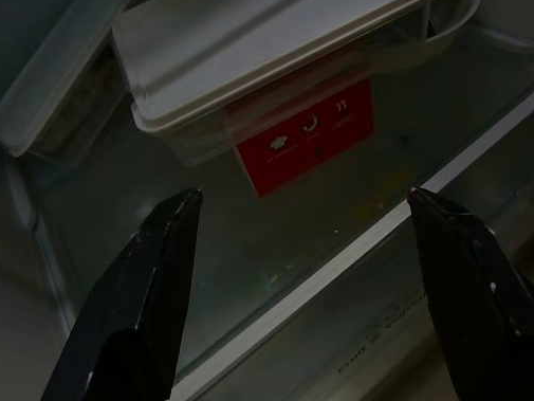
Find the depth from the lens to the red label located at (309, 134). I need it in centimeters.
I'd estimate 31.2 centimeters.
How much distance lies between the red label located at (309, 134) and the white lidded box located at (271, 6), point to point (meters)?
Best guess: 0.092 meters.
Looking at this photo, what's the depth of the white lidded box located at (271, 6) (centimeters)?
It's about 28.6 centimeters away.
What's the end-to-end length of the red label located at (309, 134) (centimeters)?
It's 10.7 centimeters long.
